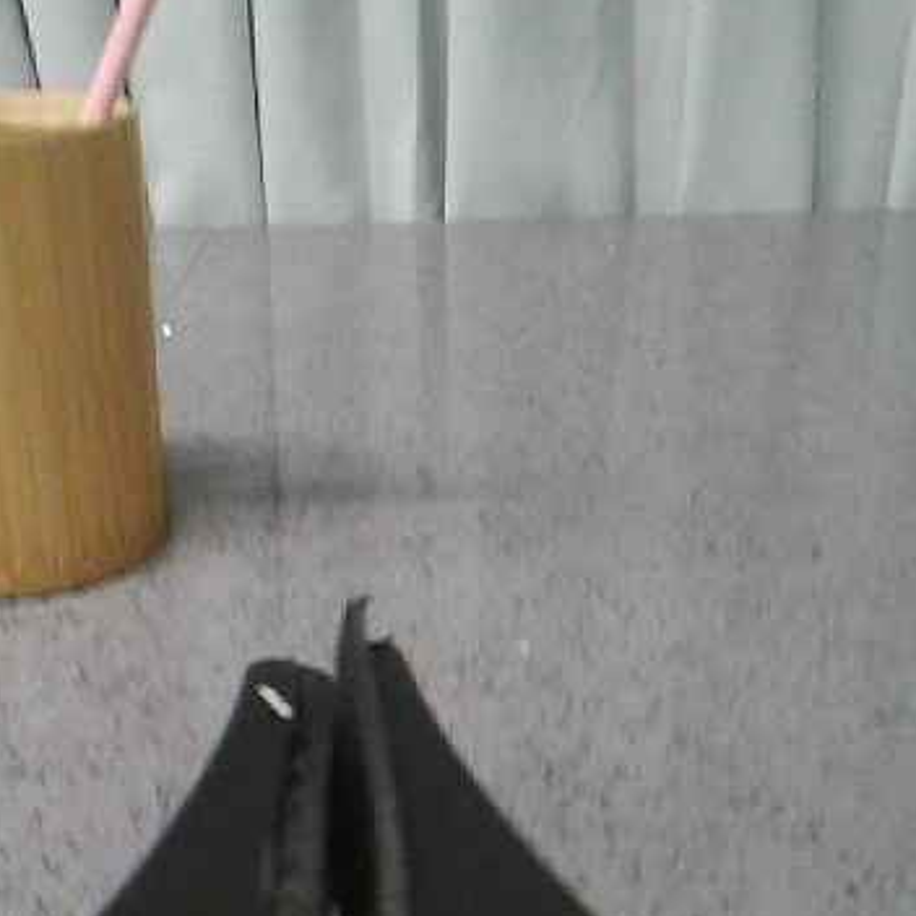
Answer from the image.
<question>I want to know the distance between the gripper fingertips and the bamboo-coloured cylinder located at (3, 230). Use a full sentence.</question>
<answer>Measured from the fingertips, the bamboo-coloured cylinder is 24.1 centimeters away.</answer>
